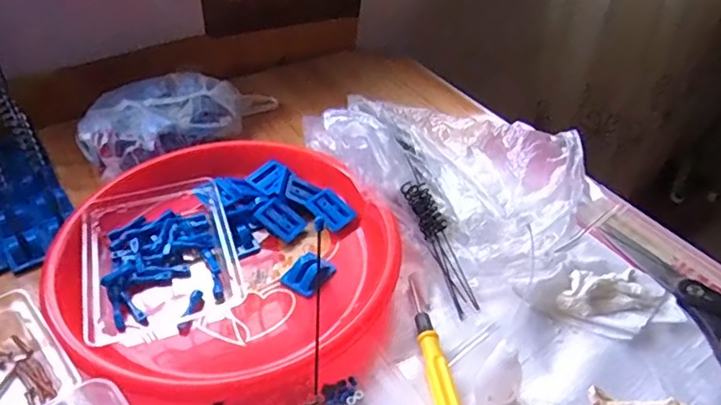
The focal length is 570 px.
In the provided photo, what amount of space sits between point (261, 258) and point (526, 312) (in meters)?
0.25

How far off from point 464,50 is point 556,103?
1.120 ft

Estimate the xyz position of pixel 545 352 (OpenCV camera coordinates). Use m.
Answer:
(0.156, 0.125, 0.476)

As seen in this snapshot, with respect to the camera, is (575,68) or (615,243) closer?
(615,243)

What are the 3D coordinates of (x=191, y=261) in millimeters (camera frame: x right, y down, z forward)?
(-160, 56, 547)

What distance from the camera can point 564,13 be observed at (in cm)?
127.3

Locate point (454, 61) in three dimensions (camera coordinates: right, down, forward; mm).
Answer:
(234, -351, 1394)

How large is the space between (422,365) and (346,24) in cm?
58.6

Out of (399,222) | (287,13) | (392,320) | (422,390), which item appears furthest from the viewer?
(287,13)

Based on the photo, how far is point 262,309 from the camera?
1.631 feet

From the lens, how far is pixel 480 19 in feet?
4.24

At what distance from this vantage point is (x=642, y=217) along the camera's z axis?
607 mm

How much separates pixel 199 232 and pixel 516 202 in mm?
309

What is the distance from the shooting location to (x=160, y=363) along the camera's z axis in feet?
1.47

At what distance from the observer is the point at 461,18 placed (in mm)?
1288

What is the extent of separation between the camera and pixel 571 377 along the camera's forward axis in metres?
0.45

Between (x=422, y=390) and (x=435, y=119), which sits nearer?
(x=422, y=390)

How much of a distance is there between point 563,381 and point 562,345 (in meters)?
0.04

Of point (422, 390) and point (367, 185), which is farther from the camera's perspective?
point (367, 185)

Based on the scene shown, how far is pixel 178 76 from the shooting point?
699 millimetres

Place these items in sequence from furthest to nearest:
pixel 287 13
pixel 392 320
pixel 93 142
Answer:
pixel 287 13, pixel 93 142, pixel 392 320

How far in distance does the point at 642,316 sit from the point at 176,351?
1.295ft

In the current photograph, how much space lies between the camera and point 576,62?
1.46 metres
